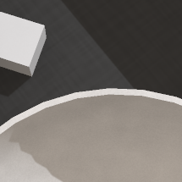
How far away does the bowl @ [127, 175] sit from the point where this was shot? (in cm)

21.1 cm.

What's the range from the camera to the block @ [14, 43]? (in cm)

Roughly 22.2 cm.

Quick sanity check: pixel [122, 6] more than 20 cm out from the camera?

yep

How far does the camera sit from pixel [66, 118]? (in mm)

Looks like 187 mm.

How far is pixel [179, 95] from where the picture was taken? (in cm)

It's 23.6 cm away.

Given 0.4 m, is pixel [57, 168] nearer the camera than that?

yep

